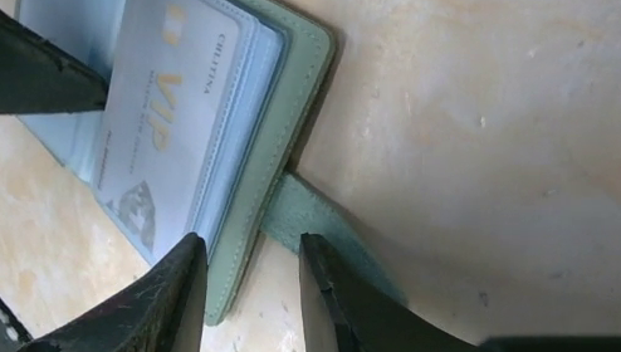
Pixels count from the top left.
The estimated depth of point column 42, row 19 from the camera is 9 inches.
In camera coordinates, point column 10, row 327 has a depth of 12 inches.
The real-world distance between point column 10, row 327 and point column 19, row 223 is approximately 3 inches.
In this image, the depth of point column 69, row 216 is roughly 9 inches.
The distance between the lens and point column 440, row 220 is 5 inches.
Given point column 499, row 22 and point column 238, row 53, the farther one from the lens is point column 238, row 53.
